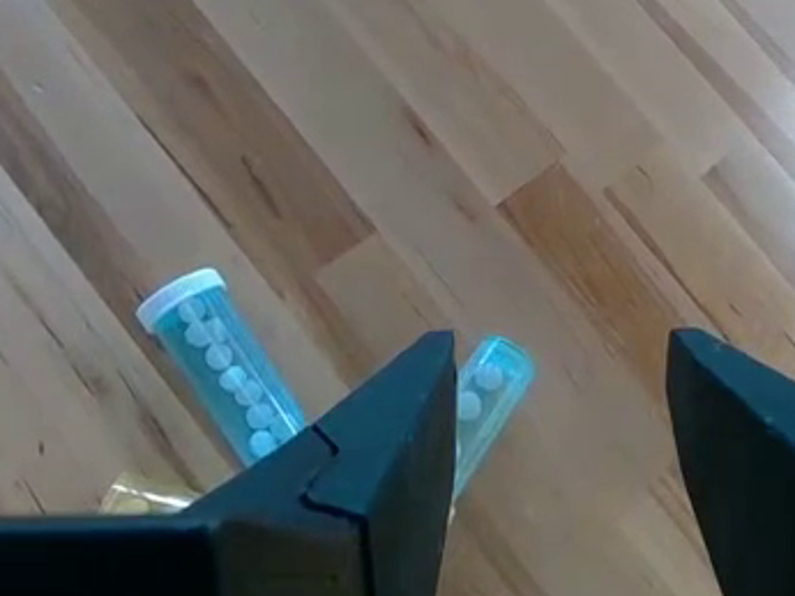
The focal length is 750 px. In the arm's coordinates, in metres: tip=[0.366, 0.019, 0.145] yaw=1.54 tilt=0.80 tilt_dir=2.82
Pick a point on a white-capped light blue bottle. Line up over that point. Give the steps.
White-capped light blue bottle: pixel (190, 318)
Where the gripper would land: (405, 462)
Error right in the image ≈ -0.072 m
Error up in the image ≈ 0.038 m
Image right, in the arm's axes = (cos(yaw), sin(yaw)) = (cos(1.54), sin(1.54)) = (0.031, 1.000)
Image up, in the arm's axes = (-sin(yaw), cos(yaw)) = (-1.000, 0.031)
Move = error right * image right + error up * image up = -0.072 * (0.031, 1.000) + 0.038 * (-1.000, 0.031) = (-0.040, -0.071) m
Goal = tip + move = (0.366, 0.019) + (-0.040, -0.071) = (0.326, -0.052) m
Length of the move = sqrt((-0.040)^2 + (-0.071)^2) = 0.081 m
Lined up before moving (within 0.02 m)? 0.081 >= 0.02, so no
